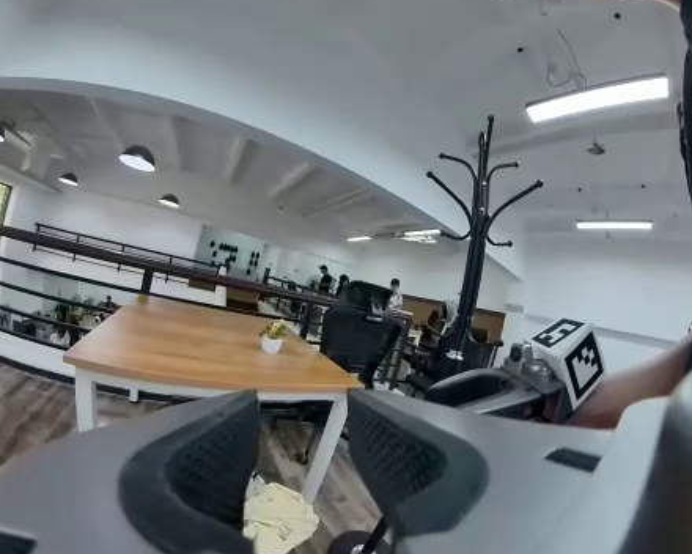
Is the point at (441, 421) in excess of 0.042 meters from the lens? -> Yep
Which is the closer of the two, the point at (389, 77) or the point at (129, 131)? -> point at (389, 77)
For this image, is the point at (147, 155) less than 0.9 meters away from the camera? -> Nope
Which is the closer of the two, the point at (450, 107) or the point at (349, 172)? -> point at (349, 172)
